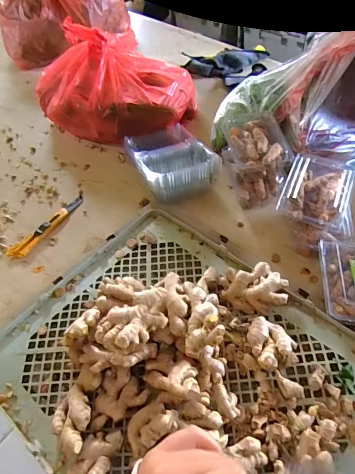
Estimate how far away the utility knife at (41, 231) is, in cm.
72.1
